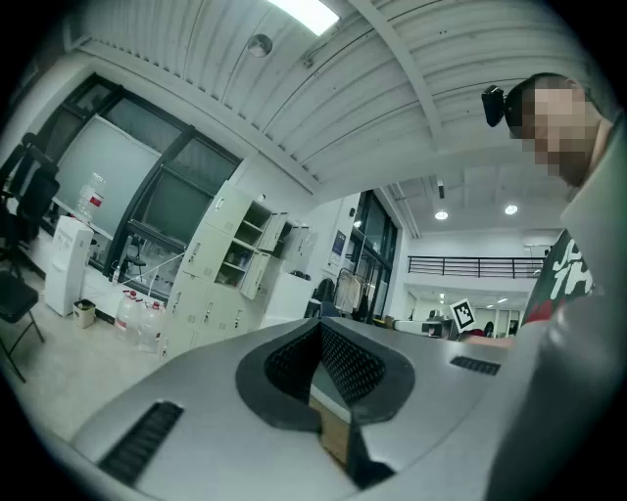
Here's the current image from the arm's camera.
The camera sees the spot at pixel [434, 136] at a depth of 106 cm.
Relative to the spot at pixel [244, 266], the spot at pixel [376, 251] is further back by 312 cm.
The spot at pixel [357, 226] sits 406 cm from the camera.
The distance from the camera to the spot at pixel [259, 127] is 167 cm.
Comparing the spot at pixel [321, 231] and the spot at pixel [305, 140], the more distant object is the spot at pixel [321, 231].
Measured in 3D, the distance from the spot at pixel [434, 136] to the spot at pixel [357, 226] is 305 cm.
